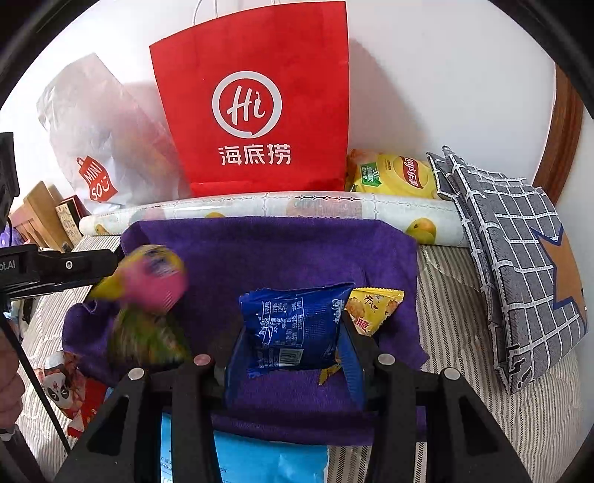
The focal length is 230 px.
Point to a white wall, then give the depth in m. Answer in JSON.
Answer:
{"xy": [445, 93], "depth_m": 0.225}

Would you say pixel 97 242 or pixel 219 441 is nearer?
pixel 219 441

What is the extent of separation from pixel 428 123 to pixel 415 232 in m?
0.208

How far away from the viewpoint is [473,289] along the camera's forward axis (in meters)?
0.208

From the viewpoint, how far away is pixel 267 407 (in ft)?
0.482

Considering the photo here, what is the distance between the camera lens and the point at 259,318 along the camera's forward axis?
10.1 cm

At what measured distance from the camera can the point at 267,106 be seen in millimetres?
207

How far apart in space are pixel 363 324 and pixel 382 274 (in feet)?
0.223

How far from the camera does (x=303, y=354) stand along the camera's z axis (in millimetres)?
109

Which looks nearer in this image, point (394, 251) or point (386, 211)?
point (394, 251)

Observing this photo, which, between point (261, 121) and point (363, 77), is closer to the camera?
point (261, 121)

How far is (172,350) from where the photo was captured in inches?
6.30

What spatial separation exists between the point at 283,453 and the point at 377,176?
31.7 cm

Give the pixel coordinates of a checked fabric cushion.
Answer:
(520,279)

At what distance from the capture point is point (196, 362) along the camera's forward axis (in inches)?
2.89

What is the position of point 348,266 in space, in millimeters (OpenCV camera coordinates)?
(56, 8, 230)

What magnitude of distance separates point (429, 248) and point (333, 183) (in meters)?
0.149

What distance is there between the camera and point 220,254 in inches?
10.22

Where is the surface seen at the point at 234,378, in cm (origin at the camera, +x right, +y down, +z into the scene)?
(-2.3, 4.6, 7.7)
